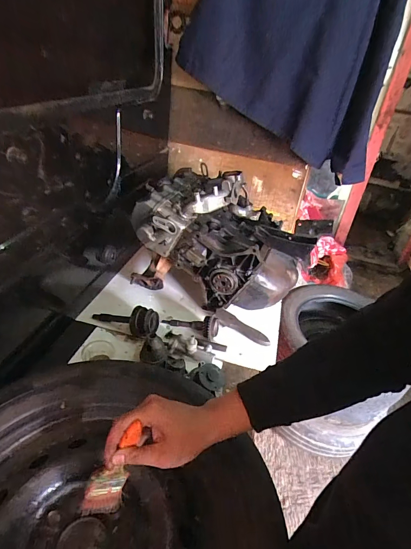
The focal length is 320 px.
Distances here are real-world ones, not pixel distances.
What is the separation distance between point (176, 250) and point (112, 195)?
23.9 cm

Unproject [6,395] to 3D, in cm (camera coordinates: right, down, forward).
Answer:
(-30.7, 18.7, 49.9)

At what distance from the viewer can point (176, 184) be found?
3.125 ft

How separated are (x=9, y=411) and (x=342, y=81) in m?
1.123

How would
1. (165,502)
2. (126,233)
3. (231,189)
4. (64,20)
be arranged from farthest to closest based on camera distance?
1. (126,233)
2. (231,189)
3. (64,20)
4. (165,502)

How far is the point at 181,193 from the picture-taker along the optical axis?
0.921 m

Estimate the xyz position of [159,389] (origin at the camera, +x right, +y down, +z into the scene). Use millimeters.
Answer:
(-78, 194, 538)

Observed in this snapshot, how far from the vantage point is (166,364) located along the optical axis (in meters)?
0.753

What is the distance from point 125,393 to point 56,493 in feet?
0.525

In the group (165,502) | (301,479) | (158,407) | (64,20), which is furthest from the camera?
(301,479)

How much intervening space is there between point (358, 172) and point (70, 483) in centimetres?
103.8

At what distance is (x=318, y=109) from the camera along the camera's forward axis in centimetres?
94.6

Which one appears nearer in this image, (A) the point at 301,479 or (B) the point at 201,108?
(B) the point at 201,108

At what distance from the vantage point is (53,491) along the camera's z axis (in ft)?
1.512

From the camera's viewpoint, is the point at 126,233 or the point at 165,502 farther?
the point at 126,233

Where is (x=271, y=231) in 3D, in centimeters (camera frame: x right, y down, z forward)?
(19.2, -12.6, 92.6)

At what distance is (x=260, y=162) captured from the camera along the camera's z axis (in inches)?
44.29

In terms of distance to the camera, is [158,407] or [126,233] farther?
[126,233]

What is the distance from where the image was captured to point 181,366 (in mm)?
772

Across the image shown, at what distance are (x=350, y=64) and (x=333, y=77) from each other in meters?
0.050

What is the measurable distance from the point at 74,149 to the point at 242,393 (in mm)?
877

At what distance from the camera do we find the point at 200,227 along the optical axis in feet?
2.896

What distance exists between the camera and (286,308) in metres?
1.261
